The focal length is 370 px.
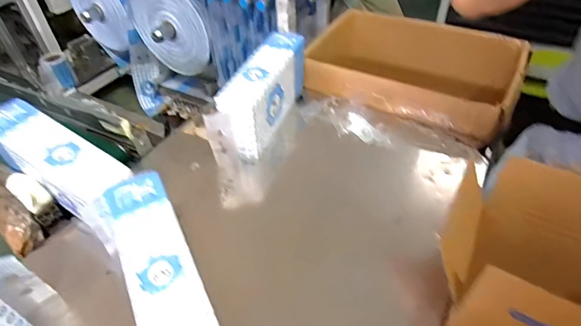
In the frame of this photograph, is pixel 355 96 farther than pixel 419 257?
Yes

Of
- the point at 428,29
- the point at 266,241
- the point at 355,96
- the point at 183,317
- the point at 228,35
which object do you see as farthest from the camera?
the point at 228,35

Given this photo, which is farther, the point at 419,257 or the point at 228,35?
the point at 228,35

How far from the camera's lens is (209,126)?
0.79m

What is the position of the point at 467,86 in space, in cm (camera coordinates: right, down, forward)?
(54.6, -23.7, 115.8)

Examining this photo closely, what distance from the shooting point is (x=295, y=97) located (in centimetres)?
99.1

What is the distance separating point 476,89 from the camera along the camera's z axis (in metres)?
1.14

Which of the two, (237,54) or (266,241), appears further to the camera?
(237,54)

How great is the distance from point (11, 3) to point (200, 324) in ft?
8.02

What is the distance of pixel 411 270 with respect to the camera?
79.8cm

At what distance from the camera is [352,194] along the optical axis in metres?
0.87

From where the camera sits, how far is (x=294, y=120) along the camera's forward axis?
1009 mm

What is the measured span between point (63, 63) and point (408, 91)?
203.8 cm

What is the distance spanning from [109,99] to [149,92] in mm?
362

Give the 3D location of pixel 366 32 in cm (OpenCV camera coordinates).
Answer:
(24.7, -42.4, 121.9)

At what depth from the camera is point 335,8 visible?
155.5 cm

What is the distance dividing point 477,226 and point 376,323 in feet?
0.96

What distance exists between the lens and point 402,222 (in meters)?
0.83

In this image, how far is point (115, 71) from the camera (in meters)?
2.17

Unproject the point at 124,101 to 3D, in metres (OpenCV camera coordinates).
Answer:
(-1.021, -0.379, 2.304)

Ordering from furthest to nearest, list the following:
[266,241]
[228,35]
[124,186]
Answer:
[228,35], [266,241], [124,186]

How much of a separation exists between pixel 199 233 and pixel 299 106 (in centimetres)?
43.2

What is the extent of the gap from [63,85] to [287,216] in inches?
73.94
